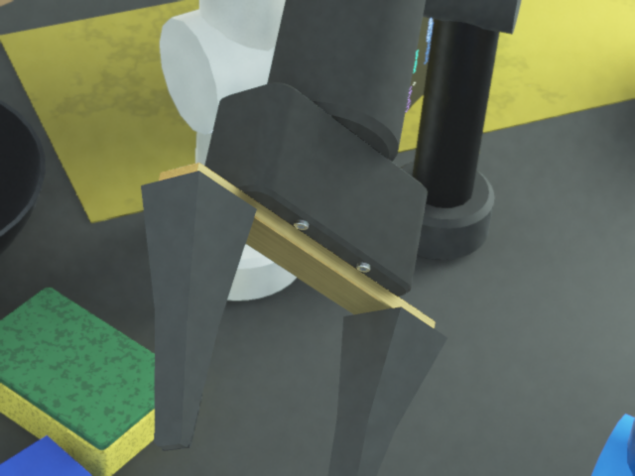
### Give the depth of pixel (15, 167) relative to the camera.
115.1 centimetres

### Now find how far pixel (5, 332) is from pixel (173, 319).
48.6 centimetres

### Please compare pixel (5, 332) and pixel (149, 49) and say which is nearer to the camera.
pixel (5, 332)

